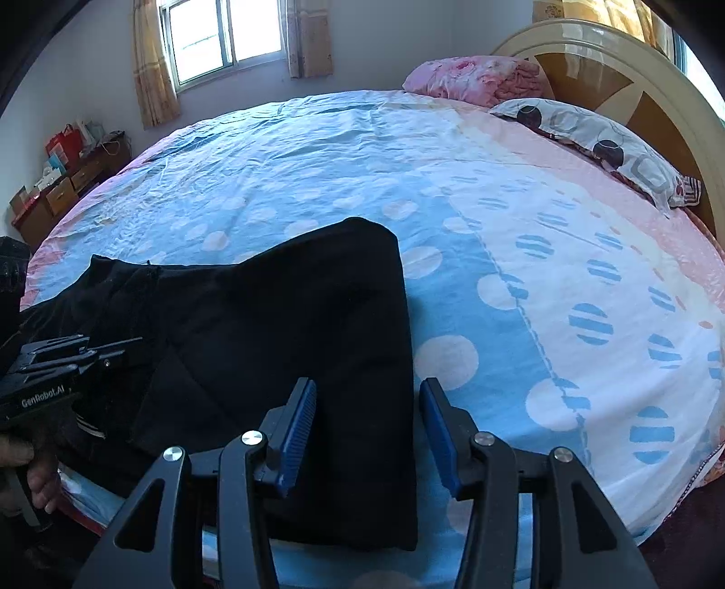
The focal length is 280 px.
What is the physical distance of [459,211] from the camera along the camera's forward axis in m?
0.216

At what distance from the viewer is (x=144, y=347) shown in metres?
0.150

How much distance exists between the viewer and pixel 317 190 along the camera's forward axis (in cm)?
29.1

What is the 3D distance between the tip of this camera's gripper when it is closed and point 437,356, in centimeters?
3.8

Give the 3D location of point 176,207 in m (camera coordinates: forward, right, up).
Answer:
(0.324, -0.280, 0.155)

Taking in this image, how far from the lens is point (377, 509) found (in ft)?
0.282

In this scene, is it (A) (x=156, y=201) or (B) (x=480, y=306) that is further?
(A) (x=156, y=201)

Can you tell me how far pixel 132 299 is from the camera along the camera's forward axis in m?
0.169

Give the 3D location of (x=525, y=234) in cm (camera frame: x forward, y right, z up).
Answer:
(18.1, 12.2, 5.8)

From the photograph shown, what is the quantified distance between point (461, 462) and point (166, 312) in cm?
20.5

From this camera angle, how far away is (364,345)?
0.410 ft

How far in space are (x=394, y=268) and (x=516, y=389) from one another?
0.085 metres

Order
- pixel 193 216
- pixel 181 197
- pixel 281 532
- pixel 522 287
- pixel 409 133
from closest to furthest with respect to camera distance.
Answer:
pixel 281 532 < pixel 522 287 < pixel 193 216 < pixel 181 197 < pixel 409 133

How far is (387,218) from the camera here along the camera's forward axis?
0.737ft

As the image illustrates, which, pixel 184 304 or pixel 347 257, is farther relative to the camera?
pixel 184 304

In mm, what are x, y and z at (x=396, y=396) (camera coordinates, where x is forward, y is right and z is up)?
(110, 13, -35)

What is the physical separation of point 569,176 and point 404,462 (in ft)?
1.557

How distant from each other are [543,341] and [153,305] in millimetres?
261

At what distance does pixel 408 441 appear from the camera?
0.328 feet

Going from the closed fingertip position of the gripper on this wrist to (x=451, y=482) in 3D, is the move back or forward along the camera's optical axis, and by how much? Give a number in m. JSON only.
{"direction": "back", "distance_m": 0.065}

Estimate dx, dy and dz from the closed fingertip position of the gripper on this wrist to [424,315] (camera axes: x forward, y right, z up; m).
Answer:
(0.020, 0.031, 0.034)

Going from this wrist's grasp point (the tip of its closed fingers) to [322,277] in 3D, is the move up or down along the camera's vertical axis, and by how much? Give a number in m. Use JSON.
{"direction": "up", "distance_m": 0.055}

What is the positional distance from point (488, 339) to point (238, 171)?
0.424 meters

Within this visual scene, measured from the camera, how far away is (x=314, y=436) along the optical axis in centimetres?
10.8

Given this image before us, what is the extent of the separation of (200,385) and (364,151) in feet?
1.270

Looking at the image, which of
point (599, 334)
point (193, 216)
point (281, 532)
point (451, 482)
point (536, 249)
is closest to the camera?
point (451, 482)

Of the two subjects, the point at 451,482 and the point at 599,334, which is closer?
the point at 451,482
